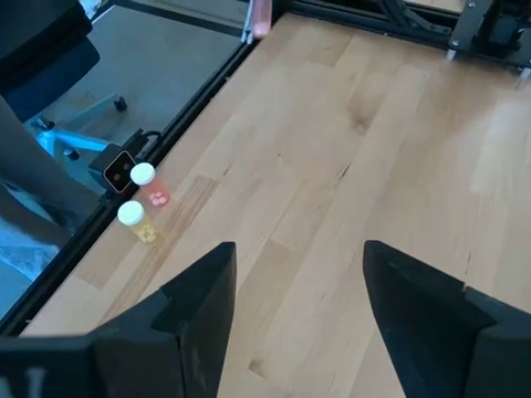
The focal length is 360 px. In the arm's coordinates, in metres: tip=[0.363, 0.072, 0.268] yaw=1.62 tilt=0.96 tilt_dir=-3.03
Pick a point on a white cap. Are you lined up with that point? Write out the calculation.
White cap: pixel (131, 213)
Where the gripper would land, going straight down: (306, 380)
Error right in the picture ≈ -0.181 m
Error up in the picture ≈ 0.153 m
Picture right, in the arm's axes = (cos(yaw), sin(yaw)) = (cos(1.62), sin(1.62)) = (-0.049, 0.999)
Picture up, in the arm's axes = (-sin(yaw), cos(yaw)) = (-0.999, -0.049)
Move = error right * picture right + error up * picture up = -0.181 * (-0.049, 0.999) + 0.153 * (-0.999, -0.049) = (-0.144, -0.188) m
New position = tip + move = (0.363, 0.072) + (-0.144, -0.188) = (0.219, -0.116) m
Distance to move = sqrt((-0.144)^2 + (-0.188)^2) = 0.237 m
Lined up (within 0.02 m)? 0.237 >= 0.02, so no
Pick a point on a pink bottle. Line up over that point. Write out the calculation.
Pink bottle: pixel (143, 173)
Where the gripper would land, going straight down: (306, 380)
Error right in the picture ≈ -0.179 m
Error up in the picture ≈ 0.207 m
Picture right, in the arm's axes = (cos(yaw), sin(yaw)) = (cos(1.62), sin(1.62)) = (-0.049, 0.999)
Picture up, in the arm's axes = (-sin(yaw), cos(yaw)) = (-0.999, -0.049)
Move = error right * picture right + error up * picture up = -0.179 * (-0.049, 0.999) + 0.207 * (-0.999, -0.049) = (-0.198, -0.189) m
New position = tip + move = (0.363, 0.072) + (-0.198, -0.189) = (0.165, -0.117) m
Distance to move = sqrt((-0.198)^2 + (-0.189)^2) = 0.274 m
Lined up to begin with (within 0.02 m)? 0.274 >= 0.02, so no
